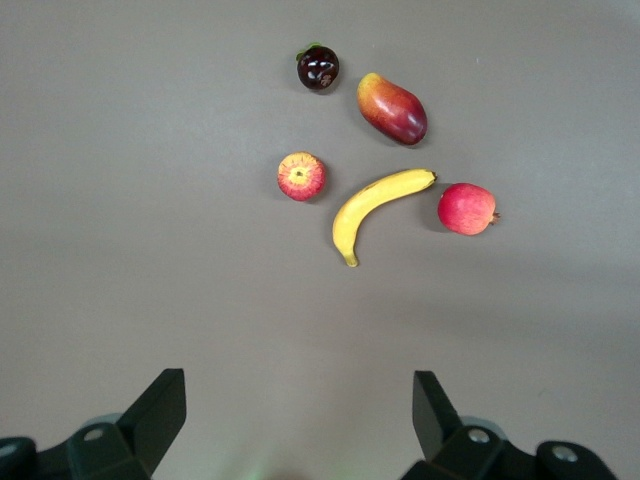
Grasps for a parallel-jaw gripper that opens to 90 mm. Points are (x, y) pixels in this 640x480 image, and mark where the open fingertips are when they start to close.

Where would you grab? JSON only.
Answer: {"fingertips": [[457, 239], [473, 178]]}

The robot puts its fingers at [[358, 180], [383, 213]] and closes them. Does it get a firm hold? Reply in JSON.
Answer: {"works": true}

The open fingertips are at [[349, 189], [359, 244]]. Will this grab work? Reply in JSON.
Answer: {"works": true}

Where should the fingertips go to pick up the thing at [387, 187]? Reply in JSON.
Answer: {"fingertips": [[351, 186], [380, 212]]}

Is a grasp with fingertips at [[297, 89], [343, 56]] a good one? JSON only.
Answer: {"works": true}

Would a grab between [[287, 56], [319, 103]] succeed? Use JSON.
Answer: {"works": false, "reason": "slips"}

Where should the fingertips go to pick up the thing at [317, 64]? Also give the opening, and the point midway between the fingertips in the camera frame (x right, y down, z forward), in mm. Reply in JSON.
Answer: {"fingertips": [[293, 79], [344, 59]], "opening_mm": 81, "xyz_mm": [-7, -260, 576]}

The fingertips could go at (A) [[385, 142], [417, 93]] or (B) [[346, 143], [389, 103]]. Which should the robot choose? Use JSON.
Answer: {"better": "A", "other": "finger_hits_object"}

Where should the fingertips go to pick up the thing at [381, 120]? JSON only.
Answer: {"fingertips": [[375, 138], [406, 84]]}

